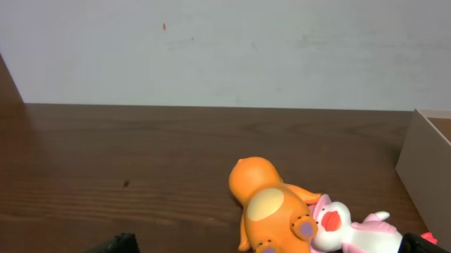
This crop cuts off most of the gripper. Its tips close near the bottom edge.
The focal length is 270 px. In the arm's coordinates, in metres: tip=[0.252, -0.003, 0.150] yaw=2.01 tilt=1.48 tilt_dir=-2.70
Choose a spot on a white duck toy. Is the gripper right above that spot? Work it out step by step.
White duck toy: pixel (368, 239)
Where the gripper would land: below the image
Offset right in the image ≈ 0.102 m
Offset up in the image ≈ 0.112 m
Image right, in the arm's axes = (cos(yaw), sin(yaw)) = (cos(2.01), sin(2.01)) = (-0.425, 0.905)
Image up, in the arm's axes = (-sin(yaw), cos(yaw)) = (-0.905, -0.425)
Move = offset right × image right + offset up × image up = 0.102 × (-0.425, 0.905) + 0.112 × (-0.905, -0.425) = (-0.145, 0.045) m
Goal = tip + move = (0.252, -0.003) + (-0.145, 0.045) = (0.107, 0.042) m
Length of the move = √((-0.145)² + 0.045²) = 0.152 m
Lined up (within 0.02 m)? 0.152 ≥ 0.02, so no
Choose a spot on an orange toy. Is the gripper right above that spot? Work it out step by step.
Orange toy: pixel (279, 228)
Where the gripper would land: below the image
Offset right in the image ≈ 0.017 m
Offset up in the image ≈ 0.109 m
Image right, in the arm's axes = (cos(yaw), sin(yaw)) = (cos(2.01), sin(2.01)) = (-0.425, 0.905)
Image up, in the arm's axes = (-sin(yaw), cos(yaw)) = (-0.905, -0.425)
Move = offset right × image right + offset up × image up = 0.017 × (-0.425, 0.905) + 0.109 × (-0.905, -0.425) = (-0.106, -0.031) m
Goal = tip + move = (0.252, -0.003) + (-0.106, -0.031) = (0.146, -0.034) m
Length of the move = √((-0.106)² + (-0.031)²) = 0.110 m
Lined up (within 0.02 m)? 0.110 ≥ 0.02, so no
